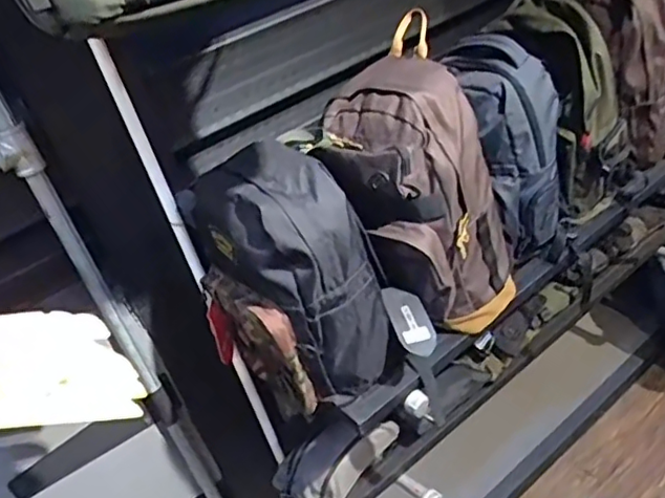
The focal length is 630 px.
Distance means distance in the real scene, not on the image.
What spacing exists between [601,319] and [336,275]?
128.9 cm

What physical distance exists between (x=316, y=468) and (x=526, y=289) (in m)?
0.588

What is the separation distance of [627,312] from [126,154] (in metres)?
1.498

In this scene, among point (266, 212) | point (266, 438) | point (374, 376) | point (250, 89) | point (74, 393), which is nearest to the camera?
point (74, 393)

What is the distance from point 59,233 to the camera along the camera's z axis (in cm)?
102.2

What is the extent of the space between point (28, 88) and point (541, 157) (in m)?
0.868

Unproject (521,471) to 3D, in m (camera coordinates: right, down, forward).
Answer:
(0.556, 0.653, 1.831)

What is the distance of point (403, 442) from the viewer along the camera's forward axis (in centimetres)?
138.2

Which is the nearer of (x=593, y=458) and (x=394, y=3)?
(x=394, y=3)

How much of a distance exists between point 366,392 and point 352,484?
1.003 ft

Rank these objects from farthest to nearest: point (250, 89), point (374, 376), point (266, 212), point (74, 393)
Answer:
1. point (250, 89)
2. point (374, 376)
3. point (266, 212)
4. point (74, 393)

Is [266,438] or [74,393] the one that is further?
[266,438]

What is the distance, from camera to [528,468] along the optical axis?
183.7 cm

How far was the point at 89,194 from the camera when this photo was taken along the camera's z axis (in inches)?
41.74

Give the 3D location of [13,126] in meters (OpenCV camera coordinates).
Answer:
(-0.468, -0.180, 0.930)

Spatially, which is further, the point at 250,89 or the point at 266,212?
the point at 250,89

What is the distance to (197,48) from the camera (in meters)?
1.099

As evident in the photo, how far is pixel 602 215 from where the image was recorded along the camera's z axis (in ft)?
4.376

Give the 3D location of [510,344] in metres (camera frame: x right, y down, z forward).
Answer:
(0.409, 0.220, 1.435)

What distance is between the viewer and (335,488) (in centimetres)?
123.9

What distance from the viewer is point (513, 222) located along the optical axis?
1.152 meters

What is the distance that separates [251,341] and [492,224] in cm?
45.8

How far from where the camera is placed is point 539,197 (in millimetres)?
1166
